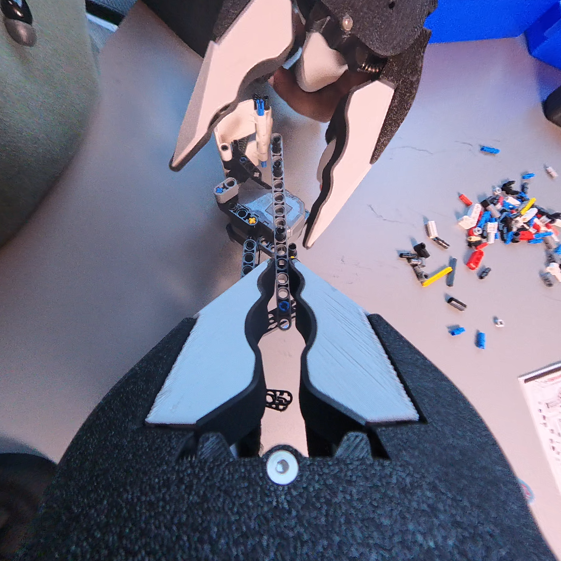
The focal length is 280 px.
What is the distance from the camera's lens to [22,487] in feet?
0.458

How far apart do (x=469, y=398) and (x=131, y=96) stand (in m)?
0.389

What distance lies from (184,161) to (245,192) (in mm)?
40

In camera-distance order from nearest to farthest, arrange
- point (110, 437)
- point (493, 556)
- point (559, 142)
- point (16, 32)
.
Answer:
point (493, 556) → point (110, 437) → point (16, 32) → point (559, 142)

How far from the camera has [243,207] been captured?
0.557 ft

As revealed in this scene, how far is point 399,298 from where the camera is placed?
249 millimetres

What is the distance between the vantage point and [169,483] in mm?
48

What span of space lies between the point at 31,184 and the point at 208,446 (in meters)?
0.208

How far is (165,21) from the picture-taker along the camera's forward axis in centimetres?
25.6

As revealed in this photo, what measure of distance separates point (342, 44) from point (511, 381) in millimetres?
312

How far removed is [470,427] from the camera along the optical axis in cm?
6.1

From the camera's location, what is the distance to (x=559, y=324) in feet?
0.964

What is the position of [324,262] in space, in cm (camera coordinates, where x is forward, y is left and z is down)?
(24.0, -3.9, -1.5)

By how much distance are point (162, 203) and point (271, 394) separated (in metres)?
0.164

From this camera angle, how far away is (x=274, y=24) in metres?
0.143

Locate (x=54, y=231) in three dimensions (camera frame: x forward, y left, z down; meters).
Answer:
(0.191, 0.153, -0.033)

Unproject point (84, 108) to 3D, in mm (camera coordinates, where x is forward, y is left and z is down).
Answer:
(205, 140, -123)

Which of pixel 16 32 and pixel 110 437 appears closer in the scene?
pixel 110 437

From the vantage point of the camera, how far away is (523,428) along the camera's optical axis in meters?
0.247

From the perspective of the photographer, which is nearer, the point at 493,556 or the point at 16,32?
the point at 493,556

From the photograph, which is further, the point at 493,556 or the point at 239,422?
the point at 239,422

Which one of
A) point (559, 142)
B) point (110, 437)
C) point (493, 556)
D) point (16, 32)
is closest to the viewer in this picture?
point (493, 556)

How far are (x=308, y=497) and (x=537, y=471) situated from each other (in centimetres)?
32.7
